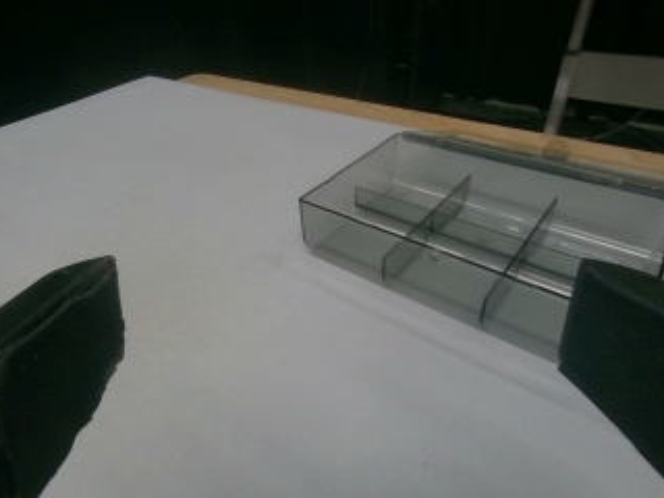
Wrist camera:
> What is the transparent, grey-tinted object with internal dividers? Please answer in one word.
Box
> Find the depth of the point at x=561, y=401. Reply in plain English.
Its depth is about 0.217 m.
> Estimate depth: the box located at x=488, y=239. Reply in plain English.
The camera is 0.308 m from the box located at x=488, y=239.
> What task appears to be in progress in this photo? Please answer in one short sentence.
An open gripper appears to be approaching a transparent compartmented box, though the exact task is not clear.
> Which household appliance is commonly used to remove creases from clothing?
An iron
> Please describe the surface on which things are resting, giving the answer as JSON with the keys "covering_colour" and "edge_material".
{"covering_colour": "white", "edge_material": "wood"}
